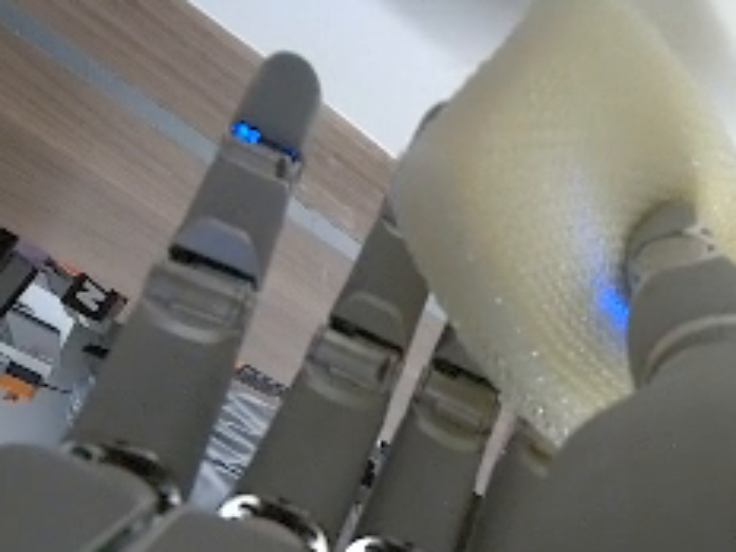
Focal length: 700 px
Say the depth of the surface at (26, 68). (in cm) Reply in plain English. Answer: Relative to the camera, the surface at (26, 68) sits at a depth of 34.0 cm.
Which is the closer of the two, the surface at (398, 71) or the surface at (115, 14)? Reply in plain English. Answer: The nearer to the camera, of the surface at (398, 71) and the surface at (115, 14), is the surface at (398, 71).
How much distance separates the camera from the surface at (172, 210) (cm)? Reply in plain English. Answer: The camera depth at the surface at (172, 210) is 39.4 cm.
